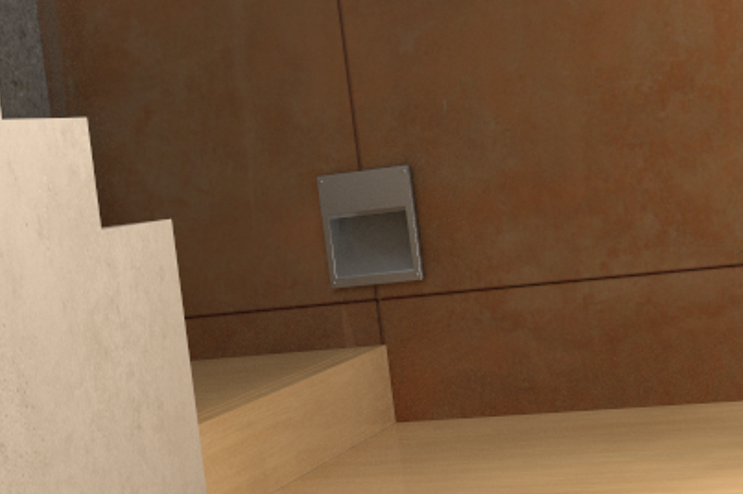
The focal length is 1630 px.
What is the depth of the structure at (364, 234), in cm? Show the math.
Opposite edges: (363, 170), (376, 284)
Physical size ≈ 26.5 cm
Size in the image = √((376 - 363)² + (284 - 170)²) = 115 px
Distance = focal length · physical size / size in the image = 1630 · 26.5 / 115 = 375.6 cm
